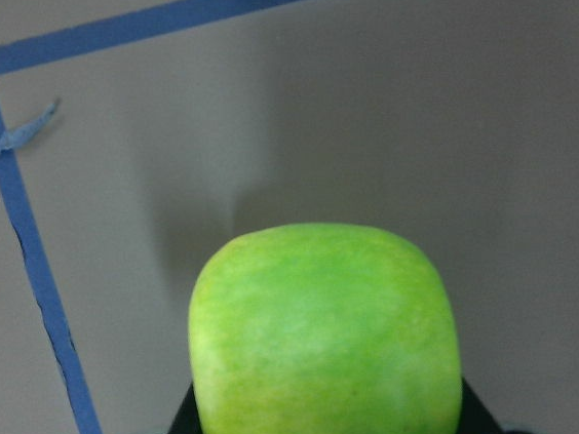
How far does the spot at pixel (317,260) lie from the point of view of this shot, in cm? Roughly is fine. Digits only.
13
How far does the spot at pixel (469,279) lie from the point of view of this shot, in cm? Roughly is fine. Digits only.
18
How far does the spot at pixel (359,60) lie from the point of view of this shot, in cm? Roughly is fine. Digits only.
17
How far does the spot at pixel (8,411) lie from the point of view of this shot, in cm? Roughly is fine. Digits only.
20
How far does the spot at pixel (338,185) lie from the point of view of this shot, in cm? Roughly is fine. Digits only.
18
